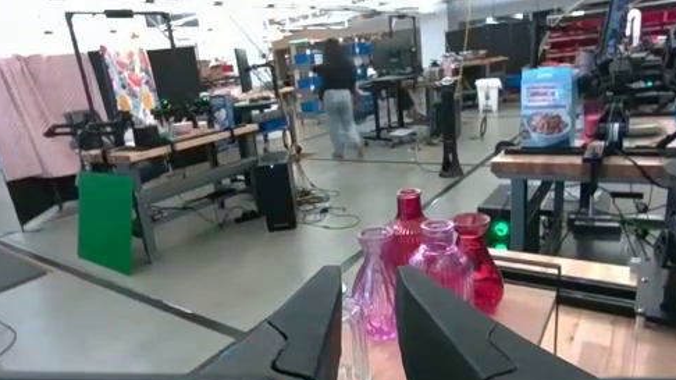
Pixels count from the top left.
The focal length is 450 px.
Judging by eye, the surface at (230, 52) is nineteen feet from the camera.
The camera is separated from the surface at (241, 102) by fifteen feet.
In camera coordinates, the surface at (367, 201) has a depth of fourteen feet.
